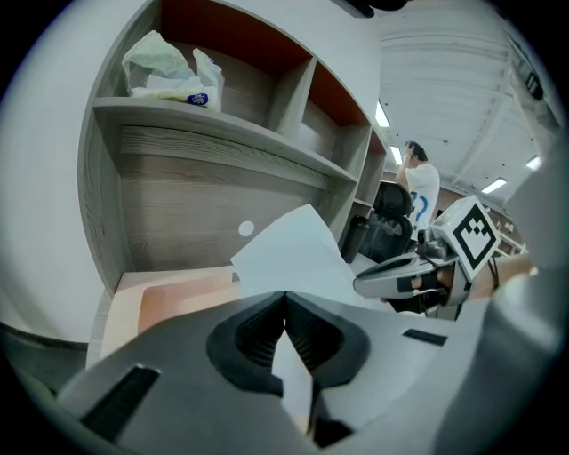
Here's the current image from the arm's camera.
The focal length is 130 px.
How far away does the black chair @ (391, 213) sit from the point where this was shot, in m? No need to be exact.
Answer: 0.59 m.
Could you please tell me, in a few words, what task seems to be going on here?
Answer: Handling a sheet of paper with grippers
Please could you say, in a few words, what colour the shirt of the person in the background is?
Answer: Mostly white
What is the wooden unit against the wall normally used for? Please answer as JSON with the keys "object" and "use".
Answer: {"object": "wooden shelf unit", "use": "storing and displaying items"}
